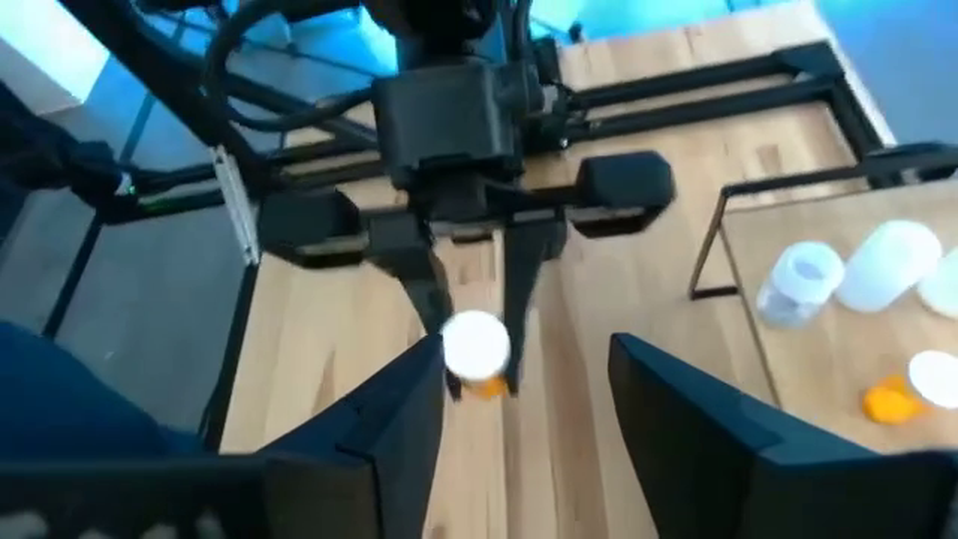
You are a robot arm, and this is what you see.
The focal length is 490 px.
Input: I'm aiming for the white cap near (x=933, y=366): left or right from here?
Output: I'd say right.
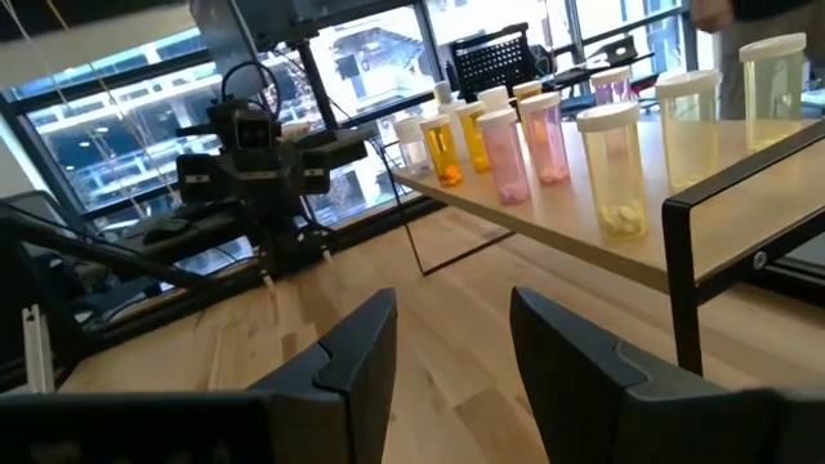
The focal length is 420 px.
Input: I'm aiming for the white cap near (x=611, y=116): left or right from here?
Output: I'd say right.
